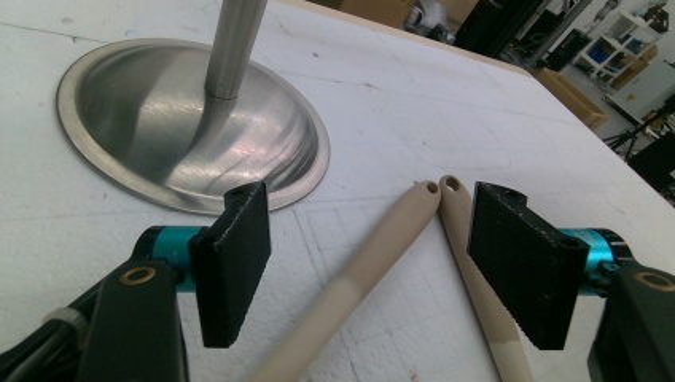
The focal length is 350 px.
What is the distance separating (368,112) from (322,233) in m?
0.140

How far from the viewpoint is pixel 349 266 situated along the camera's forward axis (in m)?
0.162

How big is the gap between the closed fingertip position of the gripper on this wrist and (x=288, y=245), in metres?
0.068

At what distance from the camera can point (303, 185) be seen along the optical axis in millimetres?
193

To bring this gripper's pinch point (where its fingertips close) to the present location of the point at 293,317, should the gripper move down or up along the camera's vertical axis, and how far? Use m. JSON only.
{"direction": "down", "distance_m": 0.047}

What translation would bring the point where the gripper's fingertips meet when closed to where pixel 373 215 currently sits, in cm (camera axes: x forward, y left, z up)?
(9.5, -1.2, -0.9)

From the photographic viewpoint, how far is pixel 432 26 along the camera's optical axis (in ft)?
7.688

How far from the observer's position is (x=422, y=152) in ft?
0.925

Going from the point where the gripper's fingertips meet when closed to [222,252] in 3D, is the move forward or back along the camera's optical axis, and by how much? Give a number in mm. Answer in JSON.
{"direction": "back", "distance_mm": 42}

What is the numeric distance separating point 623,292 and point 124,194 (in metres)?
0.168

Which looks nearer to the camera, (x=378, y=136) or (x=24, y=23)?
(x=24, y=23)

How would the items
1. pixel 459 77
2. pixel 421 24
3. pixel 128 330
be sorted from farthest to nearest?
pixel 421 24
pixel 459 77
pixel 128 330

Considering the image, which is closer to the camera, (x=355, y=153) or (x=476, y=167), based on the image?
(x=355, y=153)

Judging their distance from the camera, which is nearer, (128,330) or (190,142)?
(128,330)

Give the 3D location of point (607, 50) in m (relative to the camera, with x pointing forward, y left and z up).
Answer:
(4.256, -3.377, 1.739)

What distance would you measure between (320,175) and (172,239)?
0.134 metres

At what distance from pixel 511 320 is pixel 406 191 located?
0.324 feet

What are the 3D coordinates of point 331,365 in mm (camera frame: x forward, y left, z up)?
(139, 2, -71)

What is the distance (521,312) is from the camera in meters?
0.081

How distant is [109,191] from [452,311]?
177 millimetres

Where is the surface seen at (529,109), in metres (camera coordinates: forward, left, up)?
(0.501, -0.282, 0.118)

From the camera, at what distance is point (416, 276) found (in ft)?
0.624

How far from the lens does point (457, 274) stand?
0.677 feet

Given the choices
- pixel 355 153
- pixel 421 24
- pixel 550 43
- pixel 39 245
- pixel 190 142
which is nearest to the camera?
pixel 39 245

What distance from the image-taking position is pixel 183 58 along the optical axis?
8.20 inches

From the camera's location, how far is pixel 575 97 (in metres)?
1.982

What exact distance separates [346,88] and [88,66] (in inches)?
7.24
